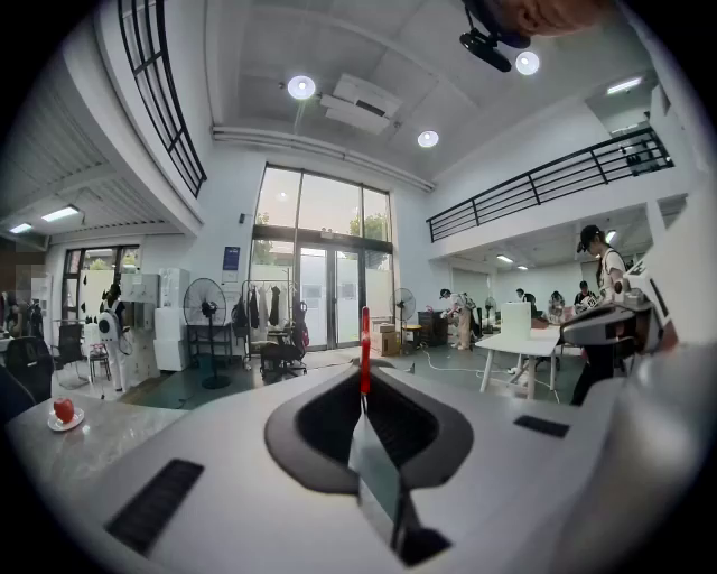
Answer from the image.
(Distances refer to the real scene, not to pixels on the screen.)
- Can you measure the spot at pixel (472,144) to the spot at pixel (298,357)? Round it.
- Approximately 21 ft.
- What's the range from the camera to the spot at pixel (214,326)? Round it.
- Approximately 8 ft.
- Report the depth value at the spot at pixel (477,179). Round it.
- Approximately 11 ft.
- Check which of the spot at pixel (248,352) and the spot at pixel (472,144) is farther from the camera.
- The spot at pixel (472,144).
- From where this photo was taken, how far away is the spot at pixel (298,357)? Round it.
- Approximately 7 ft.
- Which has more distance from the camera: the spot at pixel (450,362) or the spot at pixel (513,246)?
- The spot at pixel (513,246).
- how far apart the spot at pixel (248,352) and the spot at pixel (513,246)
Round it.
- Approximately 21 ft.
